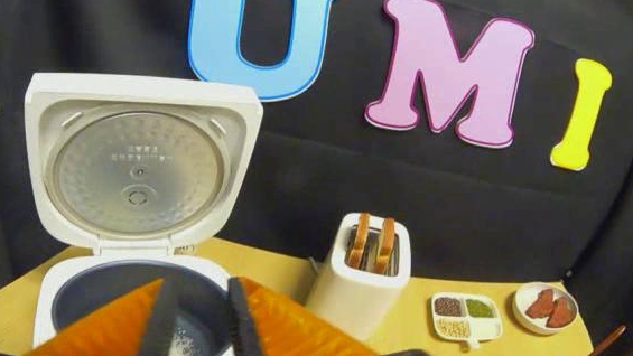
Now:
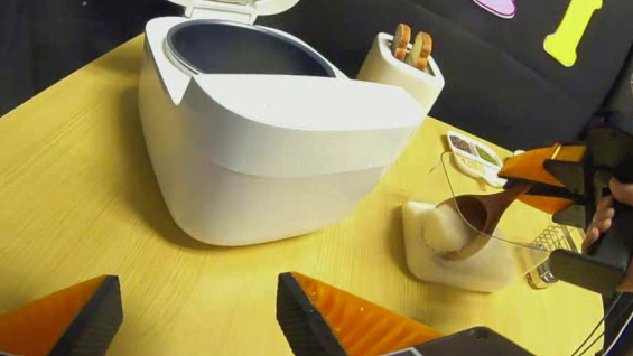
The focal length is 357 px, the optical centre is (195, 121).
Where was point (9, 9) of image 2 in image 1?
out of view
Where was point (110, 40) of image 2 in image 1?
hidden
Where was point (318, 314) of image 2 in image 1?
on the gripper
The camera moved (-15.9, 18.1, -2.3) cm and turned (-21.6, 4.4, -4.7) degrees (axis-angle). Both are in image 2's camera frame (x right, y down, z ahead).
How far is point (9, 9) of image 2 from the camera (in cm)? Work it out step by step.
Match in image 1: out of view, so can't triangulate
Depth by eye: about 80.9 cm
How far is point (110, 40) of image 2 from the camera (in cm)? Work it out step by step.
Match in image 1: hidden, so can't triangulate
Depth by eye: about 91.5 cm
